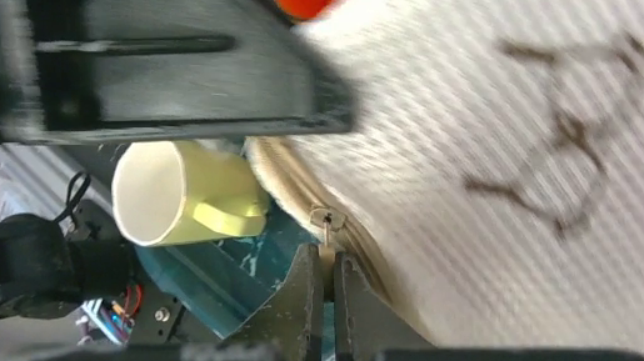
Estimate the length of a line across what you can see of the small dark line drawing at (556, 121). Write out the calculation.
True size: about 4.4 cm
Edges: (532, 213), (577, 46)
Size in pixels = sqrt((577 - 532)^2 + (213 - 46)^2) = 173 px
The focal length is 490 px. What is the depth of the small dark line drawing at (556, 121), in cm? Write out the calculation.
Distance from the camera = focal length * true size / size in pixels = 490 * 4.4 / 173 = 12.5 cm
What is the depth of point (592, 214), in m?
0.13
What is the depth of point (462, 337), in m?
0.15
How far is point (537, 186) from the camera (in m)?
0.13
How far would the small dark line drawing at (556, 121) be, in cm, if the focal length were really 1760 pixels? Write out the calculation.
Distance from the camera = focal length * true size / size in pixels = 1760 * 4.4 / 173 = 44.8 cm
